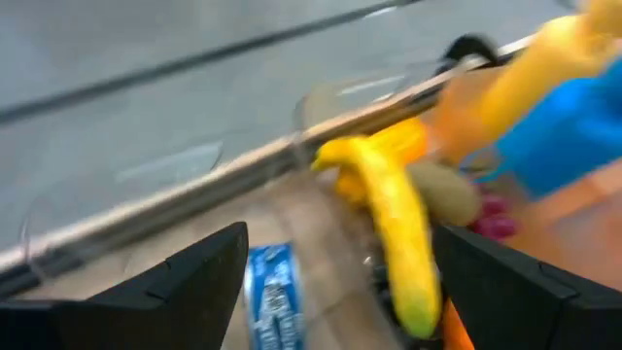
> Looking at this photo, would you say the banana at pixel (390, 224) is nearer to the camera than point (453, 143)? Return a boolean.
true
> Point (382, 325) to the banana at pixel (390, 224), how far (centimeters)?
approximately 10.7 centimeters
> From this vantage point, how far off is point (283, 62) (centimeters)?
approximately 151.0 centimeters
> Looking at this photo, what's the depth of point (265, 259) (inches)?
approximately 7.9 inches
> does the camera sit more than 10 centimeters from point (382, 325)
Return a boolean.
true
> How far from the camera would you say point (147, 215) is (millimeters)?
approximately 266 millimeters
